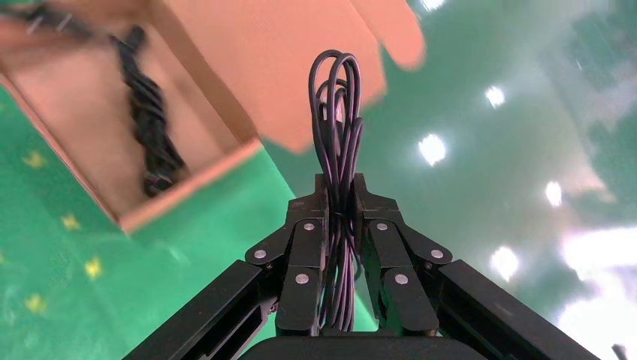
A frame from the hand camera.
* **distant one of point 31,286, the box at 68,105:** the box at 68,105
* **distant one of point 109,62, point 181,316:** point 109,62
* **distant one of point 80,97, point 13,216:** point 80,97
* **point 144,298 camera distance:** 350 millimetres
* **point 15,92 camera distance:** 343 millimetres
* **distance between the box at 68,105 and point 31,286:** 195 millimetres
